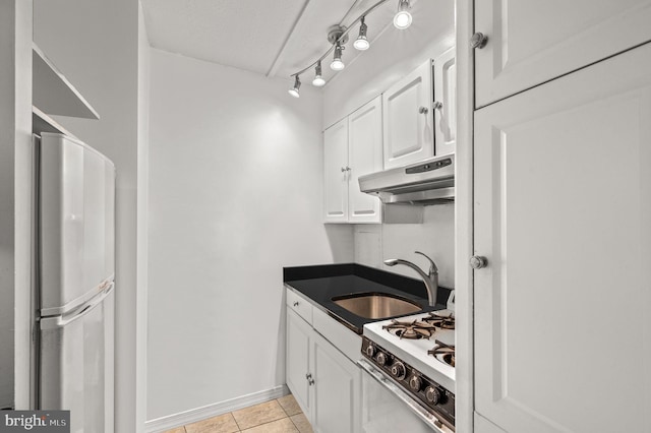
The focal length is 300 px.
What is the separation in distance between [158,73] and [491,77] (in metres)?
2.11

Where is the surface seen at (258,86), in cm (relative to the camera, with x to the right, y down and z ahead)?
(-53, -102, 233)

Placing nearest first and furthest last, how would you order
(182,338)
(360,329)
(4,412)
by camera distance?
(4,412) → (360,329) → (182,338)

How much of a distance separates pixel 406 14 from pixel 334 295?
1.58 meters

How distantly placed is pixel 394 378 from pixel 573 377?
2.19 ft

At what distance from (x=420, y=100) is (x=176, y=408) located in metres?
2.50

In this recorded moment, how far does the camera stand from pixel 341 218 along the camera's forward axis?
89.7 inches

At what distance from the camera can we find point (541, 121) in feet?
2.10

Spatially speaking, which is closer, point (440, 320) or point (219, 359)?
point (440, 320)

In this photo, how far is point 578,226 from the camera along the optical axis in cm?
58

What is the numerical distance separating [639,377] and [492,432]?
37 centimetres

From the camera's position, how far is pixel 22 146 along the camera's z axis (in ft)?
2.36

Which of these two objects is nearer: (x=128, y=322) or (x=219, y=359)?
(x=128, y=322)

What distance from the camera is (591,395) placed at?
553 mm

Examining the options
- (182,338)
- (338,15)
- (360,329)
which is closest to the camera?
(360,329)

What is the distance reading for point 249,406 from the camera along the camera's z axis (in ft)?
7.39

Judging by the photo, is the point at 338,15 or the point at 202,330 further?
the point at 202,330

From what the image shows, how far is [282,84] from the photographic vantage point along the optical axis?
242cm

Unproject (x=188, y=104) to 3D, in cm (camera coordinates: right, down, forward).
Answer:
(-97, -80, 210)

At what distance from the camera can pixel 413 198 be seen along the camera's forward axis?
63.4 inches

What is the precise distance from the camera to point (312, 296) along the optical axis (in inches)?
75.0

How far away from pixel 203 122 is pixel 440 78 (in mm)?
1623

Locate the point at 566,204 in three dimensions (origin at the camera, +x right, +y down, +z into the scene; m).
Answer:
(0.49, -0.02, 0.60)
